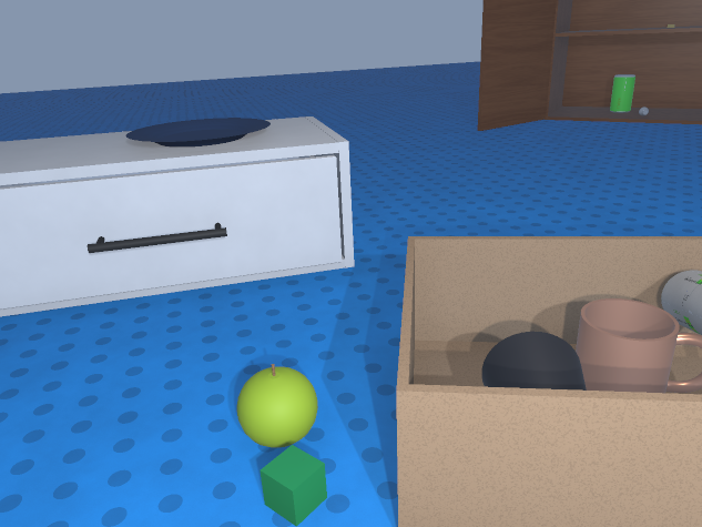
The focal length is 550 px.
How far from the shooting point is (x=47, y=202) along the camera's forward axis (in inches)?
25.72

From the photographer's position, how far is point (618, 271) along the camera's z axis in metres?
0.540

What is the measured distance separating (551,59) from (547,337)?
1654mm

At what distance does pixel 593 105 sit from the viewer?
206.6cm

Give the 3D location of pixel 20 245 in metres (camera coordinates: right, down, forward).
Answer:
(-0.398, -0.021, 0.664)

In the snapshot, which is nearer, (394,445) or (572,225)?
(394,445)

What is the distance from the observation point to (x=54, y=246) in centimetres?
67.4

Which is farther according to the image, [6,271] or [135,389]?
[6,271]

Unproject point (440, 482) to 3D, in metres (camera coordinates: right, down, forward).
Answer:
(0.056, 0.137, 0.345)

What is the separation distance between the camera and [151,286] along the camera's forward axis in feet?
2.370

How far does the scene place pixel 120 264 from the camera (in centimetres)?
70.2

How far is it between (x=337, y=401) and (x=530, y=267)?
23.1 cm

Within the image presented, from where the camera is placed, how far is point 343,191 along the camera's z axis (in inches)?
29.60

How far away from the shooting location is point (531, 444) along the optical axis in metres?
0.325

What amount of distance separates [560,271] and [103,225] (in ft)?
1.745

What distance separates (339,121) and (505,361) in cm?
177.0

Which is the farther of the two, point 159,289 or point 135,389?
point 159,289
